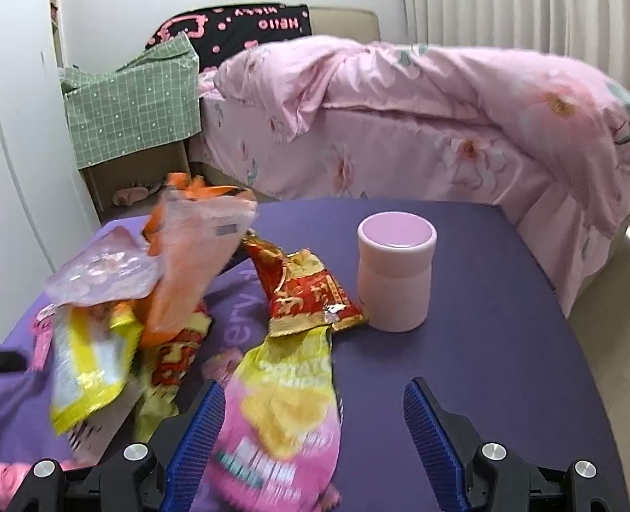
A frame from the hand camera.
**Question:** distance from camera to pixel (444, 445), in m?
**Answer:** 0.072

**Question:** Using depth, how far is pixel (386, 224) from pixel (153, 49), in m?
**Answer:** 2.008

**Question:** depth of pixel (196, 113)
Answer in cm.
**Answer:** 148.0

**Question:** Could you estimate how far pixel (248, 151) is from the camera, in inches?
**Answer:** 44.1

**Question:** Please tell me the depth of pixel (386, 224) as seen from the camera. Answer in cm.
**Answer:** 21.4

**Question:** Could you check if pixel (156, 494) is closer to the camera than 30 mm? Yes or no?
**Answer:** No.

